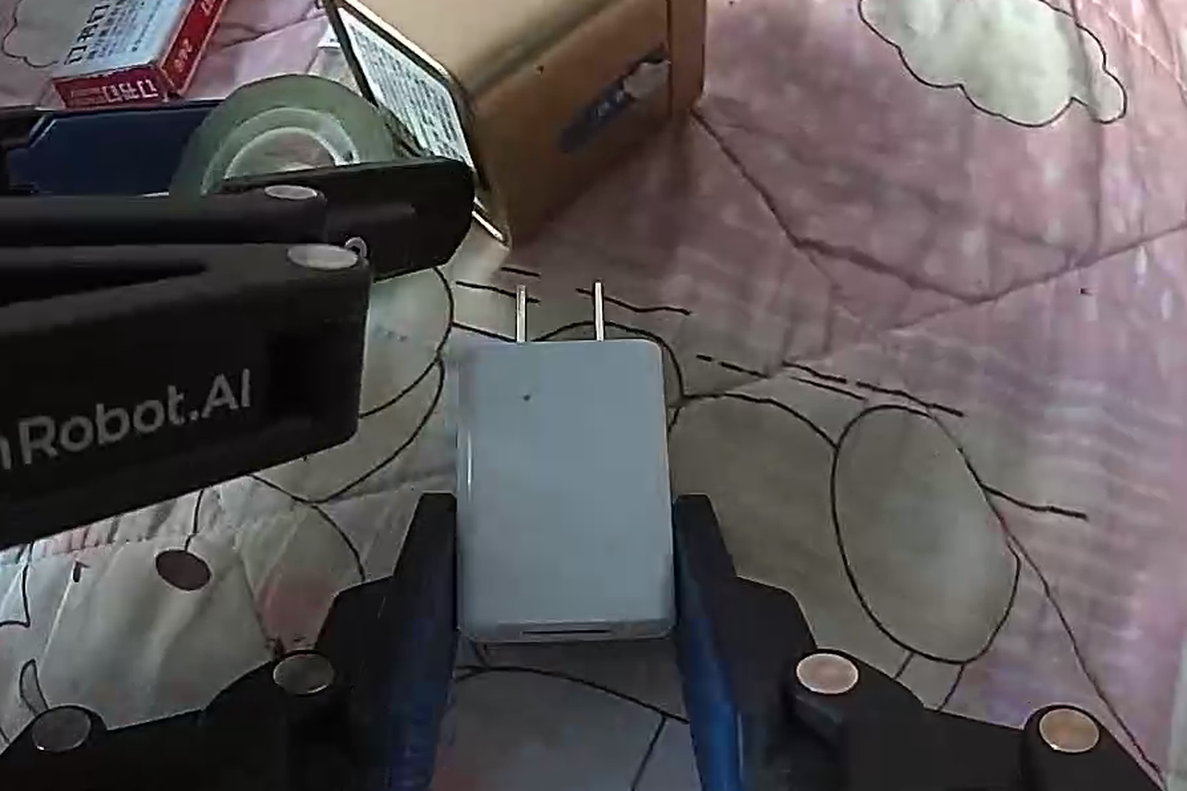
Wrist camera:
Question: If the arm must approach the tape roll from the side without crossing over the pale grey plug charger in the image, should it come from the left or right?
Answer: left

Question: Which side of the frame, right or left, would you cut away to lose the pale grey plug charger while keeping the tape roll?
Answer: right

Question: Treating the image as a 2D array with row 0 at the bottom, is the pale grey plug charger in a lower-numbered row than the tape roll?
Answer: yes

